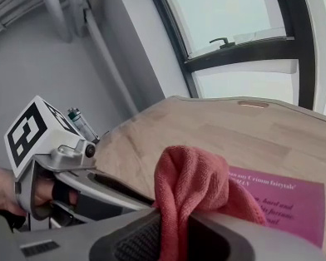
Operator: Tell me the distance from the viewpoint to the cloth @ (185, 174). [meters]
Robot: 0.092 m.
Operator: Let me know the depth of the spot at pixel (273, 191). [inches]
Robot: 3.1 in.
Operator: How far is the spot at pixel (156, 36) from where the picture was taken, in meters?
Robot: 0.935 m.
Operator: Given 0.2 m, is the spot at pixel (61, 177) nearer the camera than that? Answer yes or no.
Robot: Yes.
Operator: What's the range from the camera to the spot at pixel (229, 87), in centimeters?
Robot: 85.6 cm.
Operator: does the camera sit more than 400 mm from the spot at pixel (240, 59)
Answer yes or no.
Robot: Yes.
